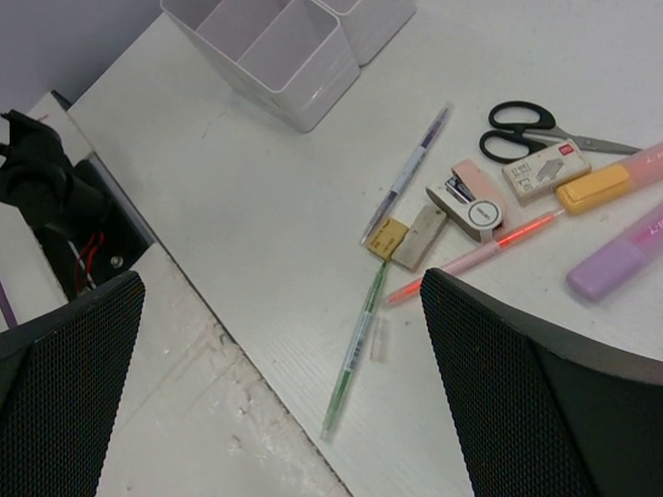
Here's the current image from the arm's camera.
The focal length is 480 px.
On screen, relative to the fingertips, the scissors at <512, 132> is higher.
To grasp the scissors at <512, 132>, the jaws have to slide right.
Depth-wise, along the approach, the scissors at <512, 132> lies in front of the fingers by 22.1 centimeters.
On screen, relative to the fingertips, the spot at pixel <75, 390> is lower.
